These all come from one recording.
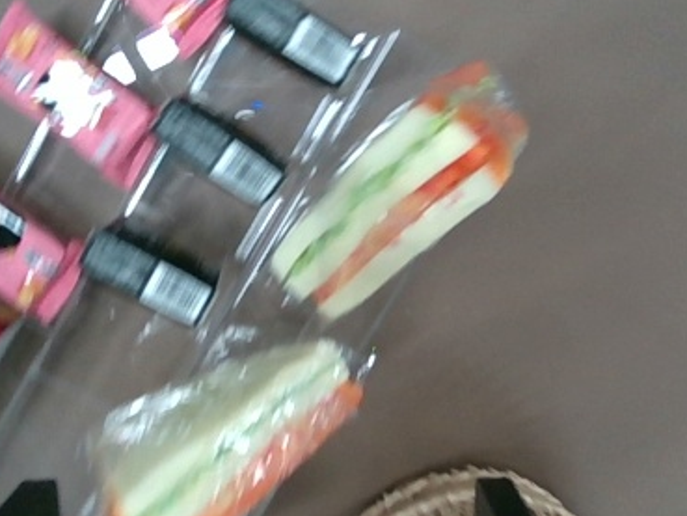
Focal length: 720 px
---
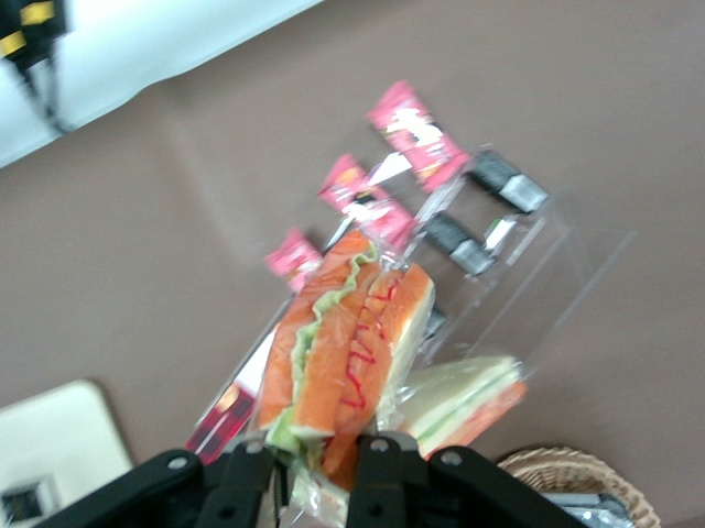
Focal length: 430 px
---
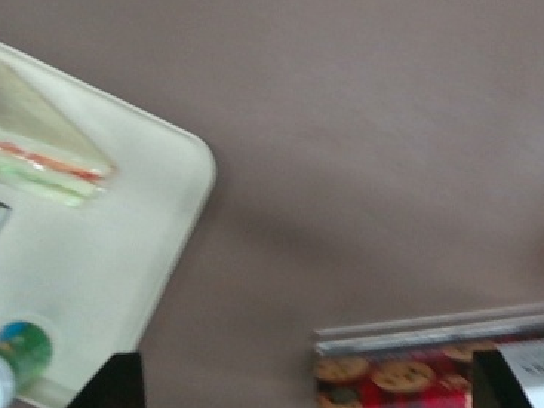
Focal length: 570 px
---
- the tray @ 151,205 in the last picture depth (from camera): 19.9 in
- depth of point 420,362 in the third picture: 17.9 in
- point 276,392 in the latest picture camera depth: 20.5 in
